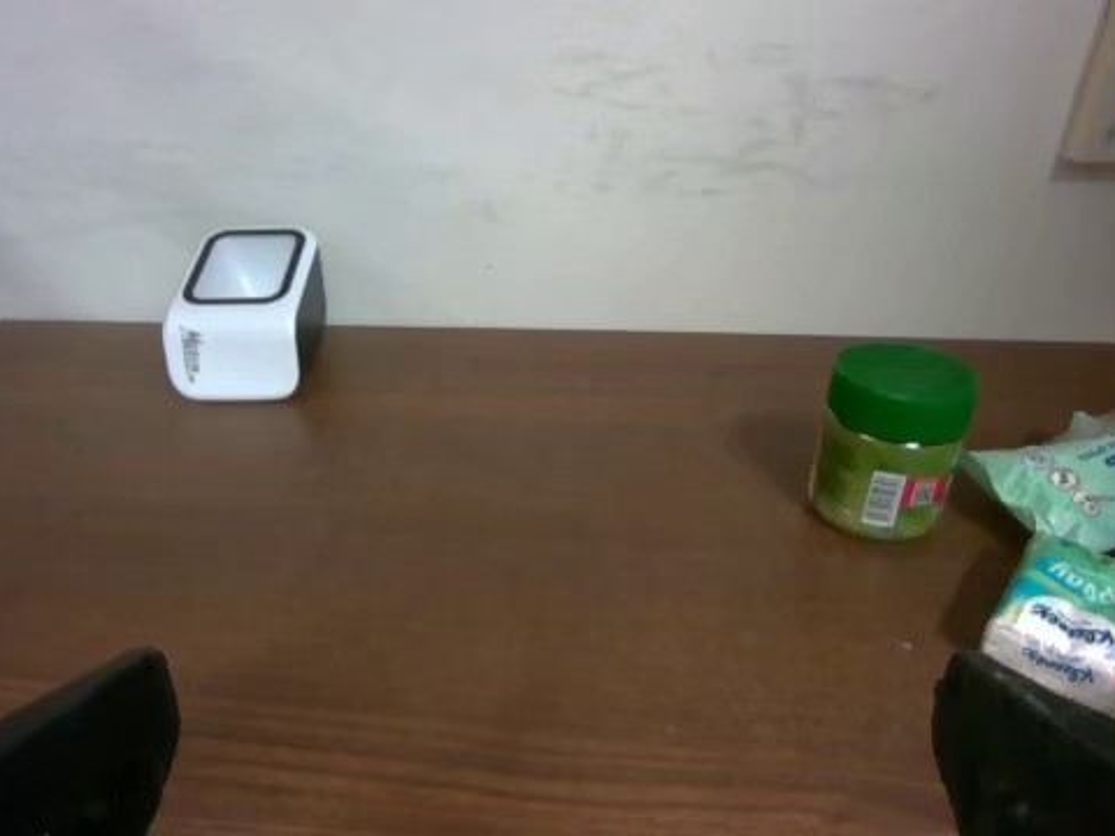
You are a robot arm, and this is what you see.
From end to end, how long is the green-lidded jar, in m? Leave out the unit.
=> 0.099
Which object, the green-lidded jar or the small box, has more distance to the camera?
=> small box
